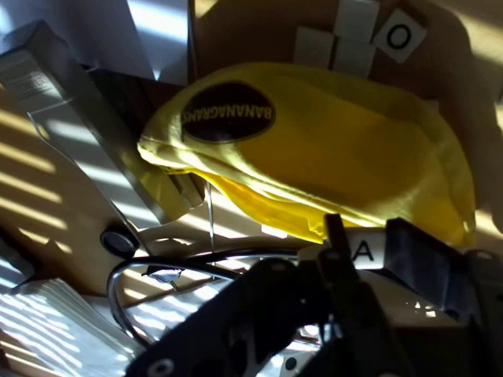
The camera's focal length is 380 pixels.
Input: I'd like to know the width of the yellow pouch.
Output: 3.9 inches
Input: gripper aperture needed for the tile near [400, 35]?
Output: 0.7 inches
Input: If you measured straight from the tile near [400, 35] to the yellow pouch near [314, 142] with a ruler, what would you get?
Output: 2.5 inches
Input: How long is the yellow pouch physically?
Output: 6.7 inches
